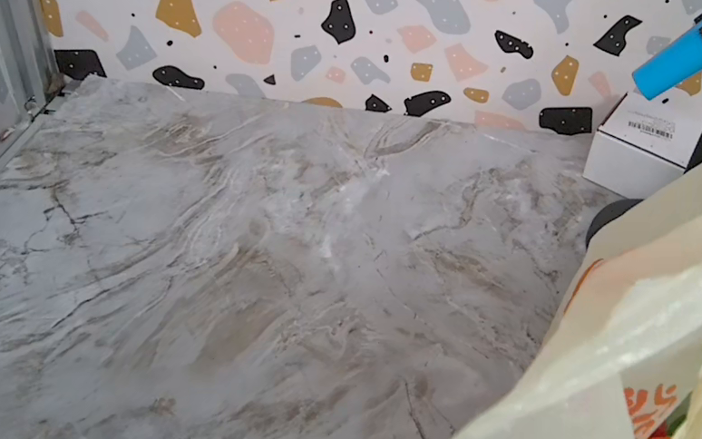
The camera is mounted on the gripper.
- how much further is pixel (112, 54) than pixel (292, 172) from the cam
I need it in m. Answer in a sentence.
- The extra depth of pixel (112, 54) over pixel (292, 172) is 0.094 metres.
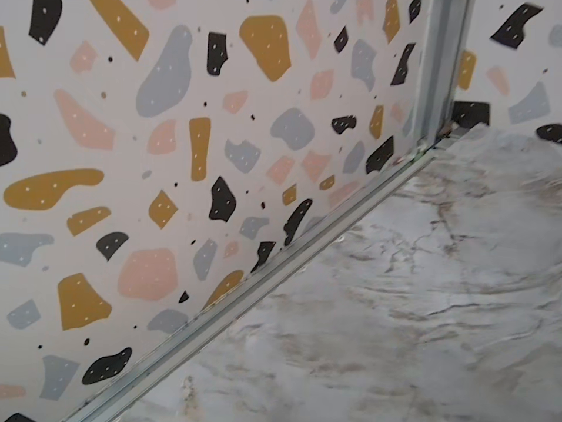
- how much further is pixel (416, 243) than pixel (378, 344) from the cam
I need it in m. Answer in a sentence.
- The extra depth of pixel (416, 243) over pixel (378, 344) is 0.081 metres.
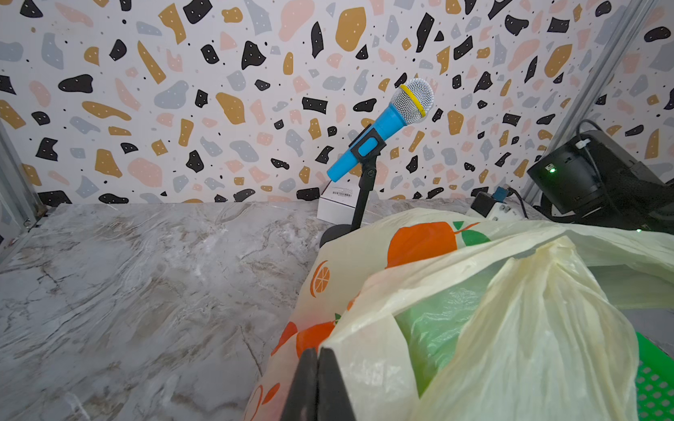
- how much further is pixel (429, 164) than pixel (132, 18) from the cam
I need it in m. Answer in a sentence.
- The extra depth of pixel (429, 164) over pixel (132, 18) is 0.317 metres.
